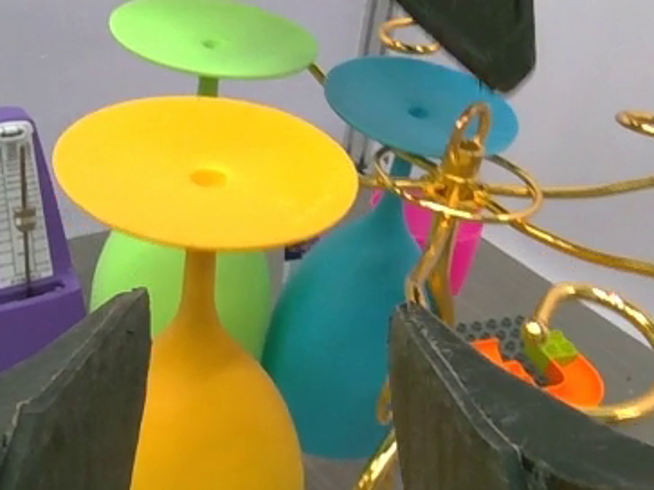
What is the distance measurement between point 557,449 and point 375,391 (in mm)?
270

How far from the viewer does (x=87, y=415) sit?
0.10 metres

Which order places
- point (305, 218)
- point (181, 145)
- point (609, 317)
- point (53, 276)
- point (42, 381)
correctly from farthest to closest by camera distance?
point (609, 317) > point (53, 276) > point (181, 145) > point (305, 218) > point (42, 381)

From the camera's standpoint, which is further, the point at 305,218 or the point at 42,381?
the point at 305,218

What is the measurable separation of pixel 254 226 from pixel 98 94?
68.0 cm

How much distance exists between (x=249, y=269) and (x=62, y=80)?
533 mm

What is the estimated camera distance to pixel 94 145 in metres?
0.19

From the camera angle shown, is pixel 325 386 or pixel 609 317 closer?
pixel 325 386

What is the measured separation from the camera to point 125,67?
2.632 feet

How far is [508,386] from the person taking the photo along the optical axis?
9.9 centimetres

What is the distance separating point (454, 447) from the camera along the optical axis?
0.304 feet

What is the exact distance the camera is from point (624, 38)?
0.74 meters

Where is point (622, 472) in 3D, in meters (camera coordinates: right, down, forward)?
(0.025, 0.019, 0.068)

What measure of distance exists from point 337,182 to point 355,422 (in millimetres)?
182

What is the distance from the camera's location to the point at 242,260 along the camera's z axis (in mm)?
318

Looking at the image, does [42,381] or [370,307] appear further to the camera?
[370,307]

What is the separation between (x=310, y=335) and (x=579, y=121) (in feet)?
1.81

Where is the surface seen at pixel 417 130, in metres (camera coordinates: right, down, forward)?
(0.032, -0.041, 0.283)

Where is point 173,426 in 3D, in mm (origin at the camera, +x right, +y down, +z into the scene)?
(-43, 51, 217)

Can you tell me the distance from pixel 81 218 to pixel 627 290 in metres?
0.56

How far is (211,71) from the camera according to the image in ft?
0.83

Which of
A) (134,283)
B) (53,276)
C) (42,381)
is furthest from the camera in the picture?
(53,276)

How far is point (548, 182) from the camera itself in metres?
0.84
